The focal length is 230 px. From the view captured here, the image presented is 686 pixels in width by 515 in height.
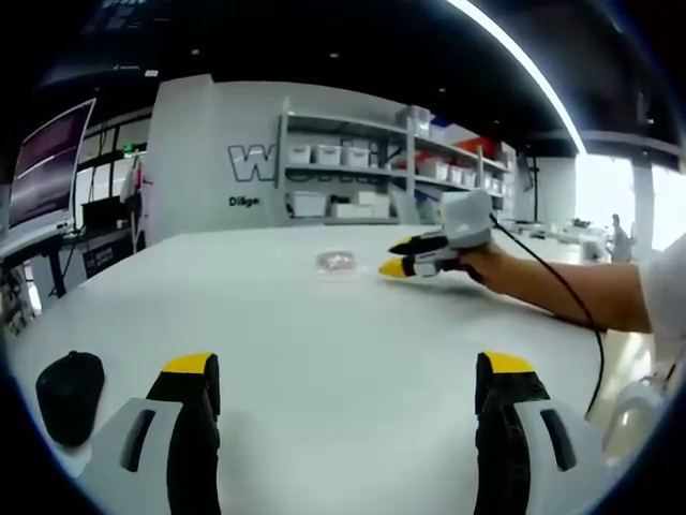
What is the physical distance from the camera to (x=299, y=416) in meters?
0.11

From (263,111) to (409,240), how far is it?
9.750ft

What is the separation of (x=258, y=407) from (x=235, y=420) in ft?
0.06

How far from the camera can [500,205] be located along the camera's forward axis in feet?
11.93

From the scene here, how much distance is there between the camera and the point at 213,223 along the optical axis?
7.880 feet

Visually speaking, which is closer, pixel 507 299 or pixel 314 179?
pixel 507 299

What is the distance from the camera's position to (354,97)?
9.268ft

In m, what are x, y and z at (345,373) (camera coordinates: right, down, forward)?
(-0.001, 0.087, 0.156)

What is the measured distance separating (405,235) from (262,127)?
254.7cm

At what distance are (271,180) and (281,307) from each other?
8.960 ft

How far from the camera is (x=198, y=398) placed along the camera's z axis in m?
0.06

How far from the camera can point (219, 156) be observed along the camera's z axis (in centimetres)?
225.1

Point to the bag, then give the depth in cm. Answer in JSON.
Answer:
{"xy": [337, 261], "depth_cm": 42.0}

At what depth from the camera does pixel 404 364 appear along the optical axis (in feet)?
0.54

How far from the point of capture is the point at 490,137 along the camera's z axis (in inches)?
148.15

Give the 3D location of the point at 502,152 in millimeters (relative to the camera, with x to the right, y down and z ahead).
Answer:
(3319, -2233, 3629)
